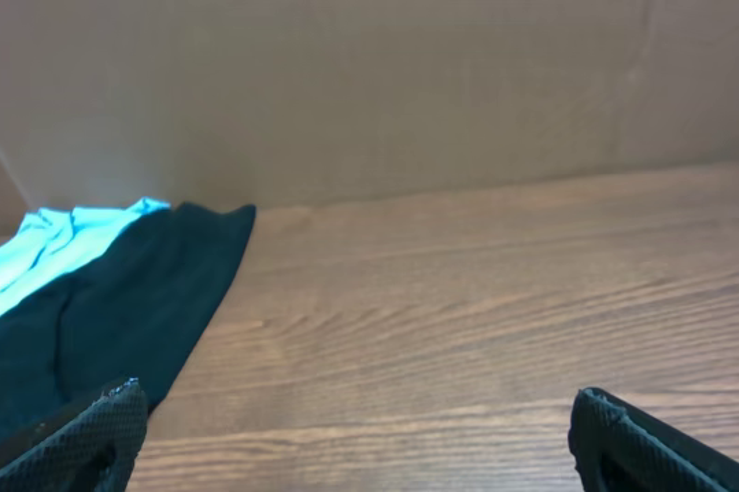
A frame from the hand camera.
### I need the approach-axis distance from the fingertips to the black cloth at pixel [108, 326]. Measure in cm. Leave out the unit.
24.5

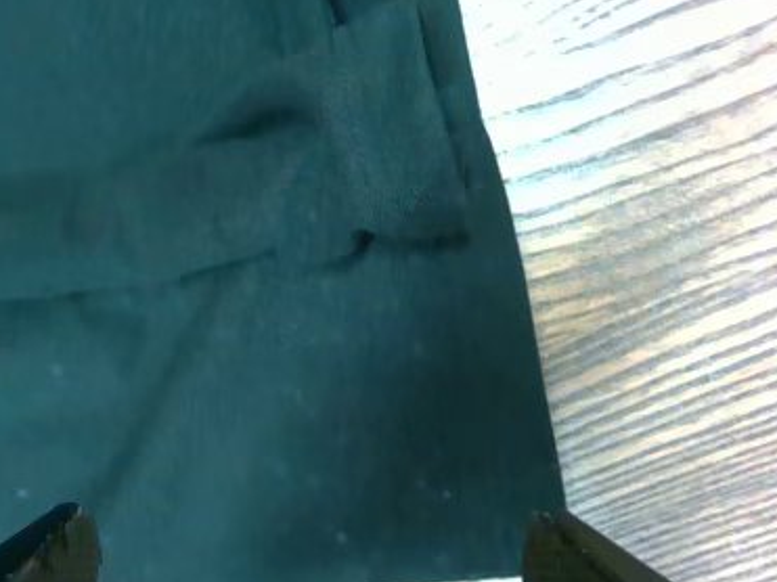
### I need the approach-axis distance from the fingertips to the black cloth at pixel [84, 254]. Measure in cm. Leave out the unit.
11.2

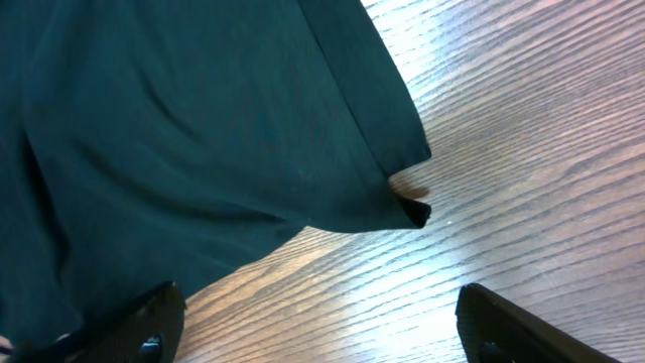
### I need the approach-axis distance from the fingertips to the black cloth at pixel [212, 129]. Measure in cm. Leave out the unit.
18.4

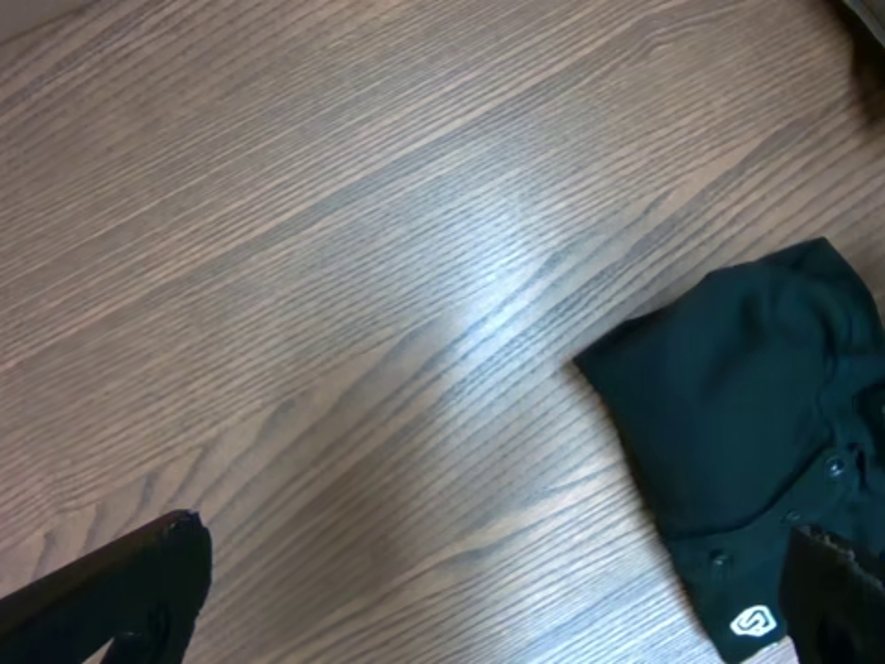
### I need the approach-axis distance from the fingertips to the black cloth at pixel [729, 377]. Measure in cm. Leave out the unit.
20.9

